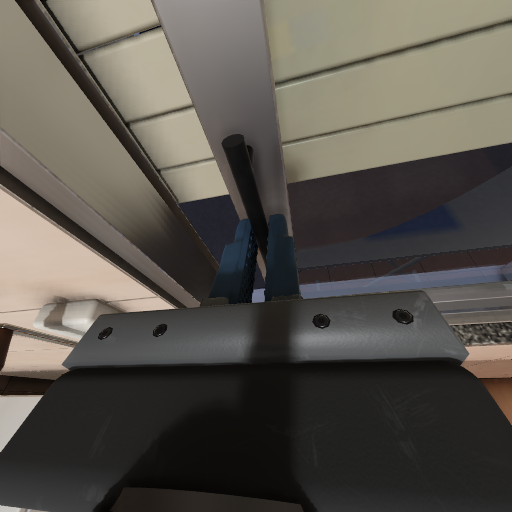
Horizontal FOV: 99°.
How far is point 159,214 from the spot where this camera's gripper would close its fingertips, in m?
0.14

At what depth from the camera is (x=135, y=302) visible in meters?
0.27

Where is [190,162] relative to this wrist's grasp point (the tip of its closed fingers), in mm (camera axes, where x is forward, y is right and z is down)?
(81, -76, -81)

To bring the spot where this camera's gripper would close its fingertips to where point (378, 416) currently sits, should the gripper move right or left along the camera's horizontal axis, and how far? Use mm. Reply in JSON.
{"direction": "right", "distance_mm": 18}

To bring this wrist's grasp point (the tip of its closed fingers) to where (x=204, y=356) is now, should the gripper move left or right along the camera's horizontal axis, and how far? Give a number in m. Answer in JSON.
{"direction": "left", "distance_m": 0.020}

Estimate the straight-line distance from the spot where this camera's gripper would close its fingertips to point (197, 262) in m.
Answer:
0.18

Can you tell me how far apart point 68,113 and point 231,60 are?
0.13 m

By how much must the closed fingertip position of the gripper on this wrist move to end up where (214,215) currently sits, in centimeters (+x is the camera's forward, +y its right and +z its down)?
(205.0, -42.6, -39.1)

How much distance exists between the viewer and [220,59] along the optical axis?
0.297 feet

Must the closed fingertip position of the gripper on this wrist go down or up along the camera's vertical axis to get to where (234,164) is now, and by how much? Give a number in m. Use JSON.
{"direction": "up", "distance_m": 0.020}

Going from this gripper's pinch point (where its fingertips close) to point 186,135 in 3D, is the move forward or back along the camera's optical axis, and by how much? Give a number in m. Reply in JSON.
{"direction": "forward", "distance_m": 0.056}

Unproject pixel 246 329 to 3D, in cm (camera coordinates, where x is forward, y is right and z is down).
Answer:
(6.4, -0.3, 2.2)

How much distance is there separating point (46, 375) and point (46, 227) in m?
1.22

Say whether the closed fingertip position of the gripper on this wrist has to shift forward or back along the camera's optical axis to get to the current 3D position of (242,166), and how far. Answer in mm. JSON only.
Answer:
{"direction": "back", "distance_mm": 58}

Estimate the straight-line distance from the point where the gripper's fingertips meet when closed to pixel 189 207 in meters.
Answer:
2.38

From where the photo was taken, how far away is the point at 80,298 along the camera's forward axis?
257mm

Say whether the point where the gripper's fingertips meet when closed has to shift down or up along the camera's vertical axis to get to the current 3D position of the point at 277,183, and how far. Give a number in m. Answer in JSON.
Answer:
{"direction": "up", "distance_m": 0.028}

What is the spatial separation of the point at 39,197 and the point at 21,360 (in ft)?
2.57

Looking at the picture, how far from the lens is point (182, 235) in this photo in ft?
0.90

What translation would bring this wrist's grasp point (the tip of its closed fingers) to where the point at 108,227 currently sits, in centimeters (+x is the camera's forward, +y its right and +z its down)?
(1.6, -12.0, -0.3)
